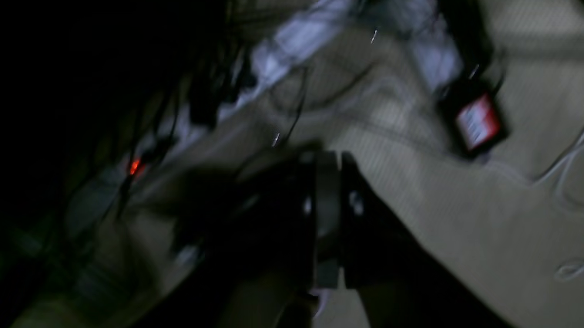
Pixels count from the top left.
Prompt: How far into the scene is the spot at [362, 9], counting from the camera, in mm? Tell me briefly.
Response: The spot at [362, 9] is at a depth of 534 mm.

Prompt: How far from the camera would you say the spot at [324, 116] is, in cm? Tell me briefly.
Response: Measured from the camera, the spot at [324, 116] is 61.8 cm away.

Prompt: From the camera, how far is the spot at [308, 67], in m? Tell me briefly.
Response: The distance between the lens and the spot at [308, 67] is 0.579 m.

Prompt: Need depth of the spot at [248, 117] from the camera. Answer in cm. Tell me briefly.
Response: The camera is separated from the spot at [248, 117] by 59.5 cm.

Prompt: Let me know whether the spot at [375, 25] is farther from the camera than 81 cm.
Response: no

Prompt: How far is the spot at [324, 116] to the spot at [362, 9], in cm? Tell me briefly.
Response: Going straight from the spot at [324, 116] to the spot at [362, 9] covers 19.5 cm.

